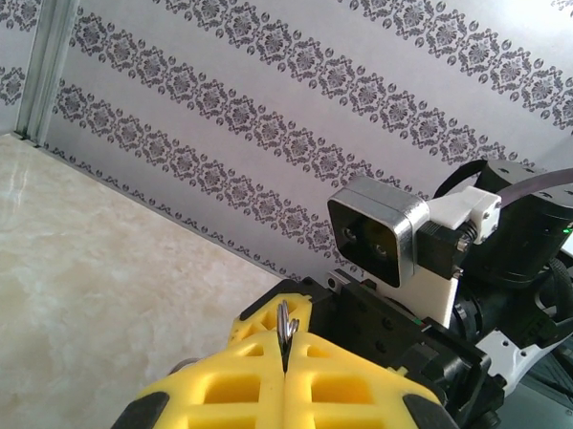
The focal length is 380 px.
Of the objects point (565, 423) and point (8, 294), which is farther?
point (565, 423)

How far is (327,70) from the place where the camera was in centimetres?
63.0

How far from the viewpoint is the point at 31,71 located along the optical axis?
0.665 meters

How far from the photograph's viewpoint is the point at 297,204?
718 millimetres

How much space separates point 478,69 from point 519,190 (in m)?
0.501

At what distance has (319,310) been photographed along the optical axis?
0.202 m

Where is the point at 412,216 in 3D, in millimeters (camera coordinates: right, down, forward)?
(52, 1, 156)

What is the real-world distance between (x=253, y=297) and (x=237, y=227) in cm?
20.2

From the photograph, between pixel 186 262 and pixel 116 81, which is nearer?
pixel 186 262

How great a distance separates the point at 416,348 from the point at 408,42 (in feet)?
1.852

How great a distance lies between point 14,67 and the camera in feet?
2.078

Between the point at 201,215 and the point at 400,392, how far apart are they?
0.714 meters

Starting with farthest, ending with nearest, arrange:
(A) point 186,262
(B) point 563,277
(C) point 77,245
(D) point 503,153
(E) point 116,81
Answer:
(E) point 116,81 → (D) point 503,153 → (A) point 186,262 → (C) point 77,245 → (B) point 563,277

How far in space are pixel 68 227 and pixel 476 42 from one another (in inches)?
26.43

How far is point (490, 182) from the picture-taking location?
212 millimetres

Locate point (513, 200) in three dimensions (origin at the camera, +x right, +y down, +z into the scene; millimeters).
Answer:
(116, -7, 192)

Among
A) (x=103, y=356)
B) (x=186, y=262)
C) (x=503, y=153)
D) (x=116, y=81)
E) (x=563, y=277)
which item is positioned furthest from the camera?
(x=116, y=81)

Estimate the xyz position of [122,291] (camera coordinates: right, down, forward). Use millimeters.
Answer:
(-204, 97, 466)

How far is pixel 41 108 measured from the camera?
70.3cm

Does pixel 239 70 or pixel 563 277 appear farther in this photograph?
pixel 239 70

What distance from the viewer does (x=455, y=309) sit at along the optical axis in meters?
0.215

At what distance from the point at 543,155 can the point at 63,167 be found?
2.684ft

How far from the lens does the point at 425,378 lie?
0.496 ft
